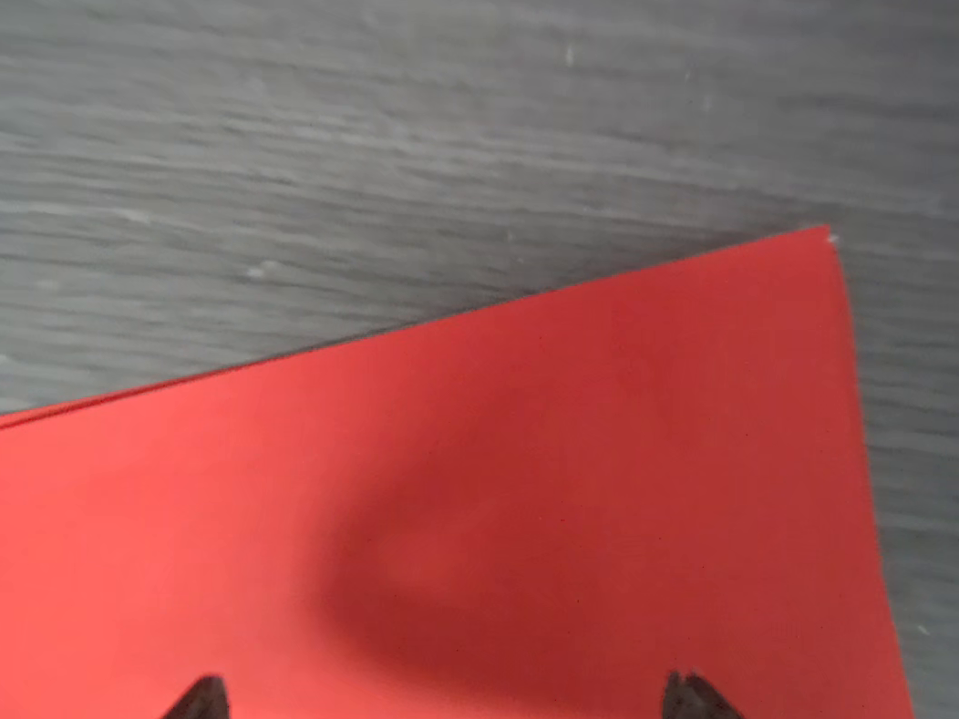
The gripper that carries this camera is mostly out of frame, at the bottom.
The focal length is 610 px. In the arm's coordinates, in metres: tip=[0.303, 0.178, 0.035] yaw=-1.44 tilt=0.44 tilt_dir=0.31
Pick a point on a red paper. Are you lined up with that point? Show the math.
Red paper: pixel (449, 524)
Going straight down, the gripper lands at: (477, 639)
Gap right in the picture: about -0.004 m
Gap up in the picture: about 0.021 m
Picture right, in the arm's axes = (cos(yaw), sin(yaw)) = (cos(-1.44), sin(-1.44)) = (0.130, -0.991)
Picture up, in the arm's axes = (-sin(yaw), cos(yaw)) = (0.991, 0.130)
Move = gap right * picture right + gap up * picture up = -0.004 * (0.130, -0.991) + 0.021 * (0.991, 0.130) = (0.020, 0.007) m
Target = tip + move = (0.303, 0.178) + (0.020, 0.007) = (0.323, 0.185) m
Length of the move = sqrt(0.020^2 + 0.007^2) = 0.021 m
Lined up (within 0.02 m)? 0.021 >= 0.02, so no
